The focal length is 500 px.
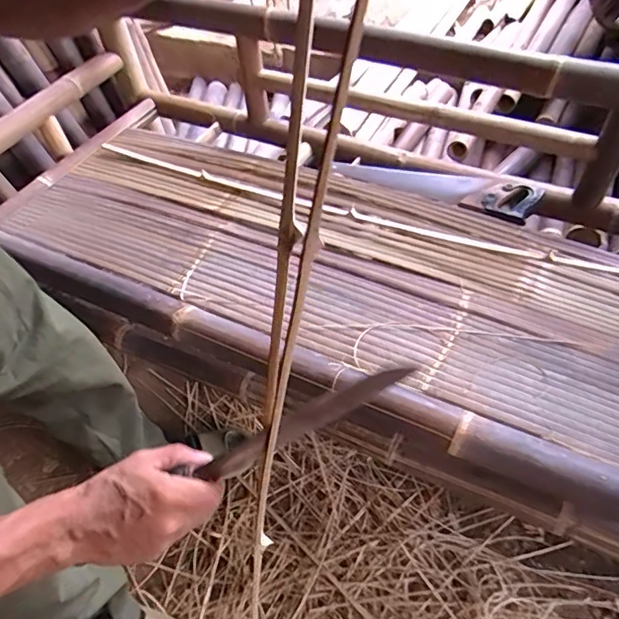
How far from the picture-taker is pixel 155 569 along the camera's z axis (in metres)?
0.959

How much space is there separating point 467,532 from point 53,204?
1.165 metres

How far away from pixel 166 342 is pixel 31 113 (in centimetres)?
69.6

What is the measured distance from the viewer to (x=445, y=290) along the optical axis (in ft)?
3.034

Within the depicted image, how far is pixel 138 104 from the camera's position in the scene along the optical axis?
145.4 centimetres

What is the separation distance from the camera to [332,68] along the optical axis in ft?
3.854

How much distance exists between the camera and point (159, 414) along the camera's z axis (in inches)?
46.47

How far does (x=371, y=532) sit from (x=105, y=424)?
526 millimetres

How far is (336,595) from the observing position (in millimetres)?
876

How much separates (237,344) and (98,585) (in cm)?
41.0

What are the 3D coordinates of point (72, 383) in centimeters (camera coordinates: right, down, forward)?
(-34.1, 10.8, 74.0)

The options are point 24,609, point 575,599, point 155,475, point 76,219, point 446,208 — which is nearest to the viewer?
point 155,475

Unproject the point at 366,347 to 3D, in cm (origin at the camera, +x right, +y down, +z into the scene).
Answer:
(10.0, 6.7, 86.2)

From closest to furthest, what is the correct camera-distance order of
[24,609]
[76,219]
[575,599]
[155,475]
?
[155,475], [24,609], [575,599], [76,219]

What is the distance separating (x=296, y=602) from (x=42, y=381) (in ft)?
1.886

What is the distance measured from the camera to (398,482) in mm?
1015

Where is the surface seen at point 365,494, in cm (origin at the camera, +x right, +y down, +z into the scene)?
(11.5, 37.4, 99.8)

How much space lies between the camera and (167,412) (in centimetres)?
118.2

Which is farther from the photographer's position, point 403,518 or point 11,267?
point 403,518

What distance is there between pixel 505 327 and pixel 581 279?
200 millimetres

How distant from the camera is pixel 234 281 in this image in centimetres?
99.5

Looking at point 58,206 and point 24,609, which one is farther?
point 58,206
